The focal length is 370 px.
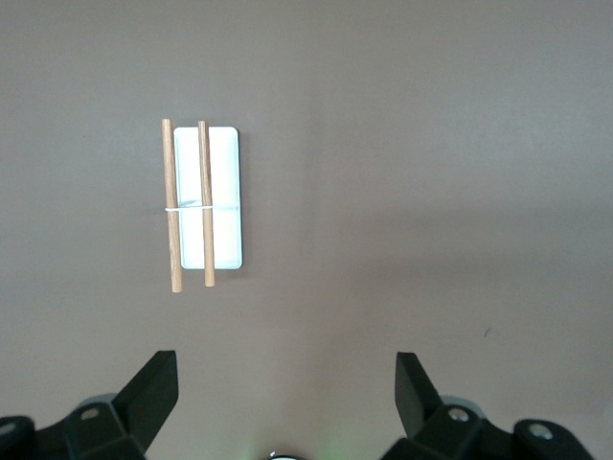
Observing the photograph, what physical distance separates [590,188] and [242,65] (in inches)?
24.77

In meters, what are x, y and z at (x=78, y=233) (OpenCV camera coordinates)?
(-0.407, -0.001, 0.648)

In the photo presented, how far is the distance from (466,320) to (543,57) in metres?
0.46

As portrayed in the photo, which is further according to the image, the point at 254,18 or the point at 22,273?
the point at 22,273

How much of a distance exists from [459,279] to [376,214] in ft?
0.63

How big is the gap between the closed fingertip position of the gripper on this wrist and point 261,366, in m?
0.56

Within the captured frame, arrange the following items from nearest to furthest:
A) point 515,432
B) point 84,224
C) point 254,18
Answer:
point 515,432 → point 254,18 → point 84,224

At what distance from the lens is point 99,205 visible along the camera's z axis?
2.100ft

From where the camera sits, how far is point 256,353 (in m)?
0.69

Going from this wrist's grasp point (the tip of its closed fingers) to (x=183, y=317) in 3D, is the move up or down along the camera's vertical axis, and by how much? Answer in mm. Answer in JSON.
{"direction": "down", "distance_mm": 90}

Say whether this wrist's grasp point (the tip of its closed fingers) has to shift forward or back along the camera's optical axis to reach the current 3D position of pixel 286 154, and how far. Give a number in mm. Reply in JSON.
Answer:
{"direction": "forward", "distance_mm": 463}

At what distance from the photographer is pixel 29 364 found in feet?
2.25

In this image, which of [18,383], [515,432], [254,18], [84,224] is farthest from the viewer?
[18,383]

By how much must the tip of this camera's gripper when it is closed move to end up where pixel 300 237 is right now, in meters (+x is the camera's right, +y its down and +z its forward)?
(-0.006, -0.057, 0.486)

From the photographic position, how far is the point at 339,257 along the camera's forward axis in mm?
657

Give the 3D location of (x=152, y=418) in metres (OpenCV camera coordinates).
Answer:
(-0.056, 0.066, 0.131)

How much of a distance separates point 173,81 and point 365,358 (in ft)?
1.93

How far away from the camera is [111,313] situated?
0.67 m

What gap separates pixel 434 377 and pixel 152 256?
1.848ft

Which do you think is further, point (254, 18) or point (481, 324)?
point (481, 324)

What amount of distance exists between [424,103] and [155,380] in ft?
1.99

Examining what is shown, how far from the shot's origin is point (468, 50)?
601mm

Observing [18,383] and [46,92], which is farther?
[18,383]

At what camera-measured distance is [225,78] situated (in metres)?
0.61

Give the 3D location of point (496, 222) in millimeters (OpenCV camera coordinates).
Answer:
(328, -20, 648)

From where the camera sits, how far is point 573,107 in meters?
0.62

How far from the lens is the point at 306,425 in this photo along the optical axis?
0.71 m
